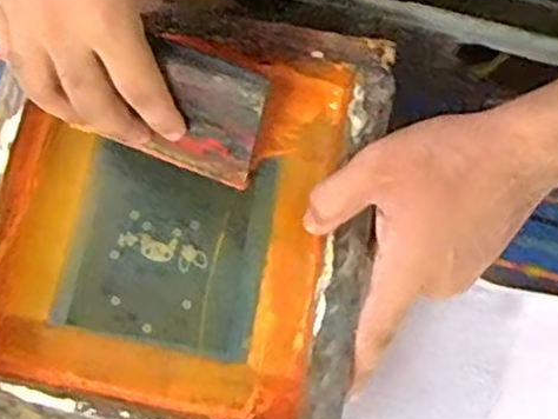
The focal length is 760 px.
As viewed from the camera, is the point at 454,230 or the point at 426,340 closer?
the point at 454,230

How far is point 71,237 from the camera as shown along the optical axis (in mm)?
449

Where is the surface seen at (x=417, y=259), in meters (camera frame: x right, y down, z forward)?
(0.069, 0.025, 0.389)

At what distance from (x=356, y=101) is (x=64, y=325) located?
210 mm

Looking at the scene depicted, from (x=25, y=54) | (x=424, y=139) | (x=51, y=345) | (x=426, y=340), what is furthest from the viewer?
(x=426, y=340)

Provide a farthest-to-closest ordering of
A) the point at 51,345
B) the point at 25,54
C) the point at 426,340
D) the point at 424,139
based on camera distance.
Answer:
the point at 426,340 → the point at 51,345 → the point at 424,139 → the point at 25,54

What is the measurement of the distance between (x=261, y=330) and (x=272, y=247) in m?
0.048

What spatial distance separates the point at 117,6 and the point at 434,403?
0.306 meters

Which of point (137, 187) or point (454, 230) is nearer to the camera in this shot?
point (454, 230)

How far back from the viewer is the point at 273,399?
1.426 ft

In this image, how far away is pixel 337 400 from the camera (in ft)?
1.320

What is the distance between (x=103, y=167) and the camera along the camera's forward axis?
455mm

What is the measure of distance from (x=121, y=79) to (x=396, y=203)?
150 millimetres

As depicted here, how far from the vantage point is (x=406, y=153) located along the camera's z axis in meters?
0.391

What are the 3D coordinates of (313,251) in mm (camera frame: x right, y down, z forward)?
(20, 24, 446)

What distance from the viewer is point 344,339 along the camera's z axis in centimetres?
40.6

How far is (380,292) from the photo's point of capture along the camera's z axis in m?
0.396

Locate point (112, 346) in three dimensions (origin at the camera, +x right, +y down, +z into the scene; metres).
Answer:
(-0.095, 0.078, 0.439)

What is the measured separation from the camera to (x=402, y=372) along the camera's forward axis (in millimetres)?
481

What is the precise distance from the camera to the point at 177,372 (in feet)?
1.437

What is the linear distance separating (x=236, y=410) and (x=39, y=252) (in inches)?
5.72

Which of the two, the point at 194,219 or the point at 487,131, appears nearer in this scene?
the point at 487,131

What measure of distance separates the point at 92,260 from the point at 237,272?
0.281 feet
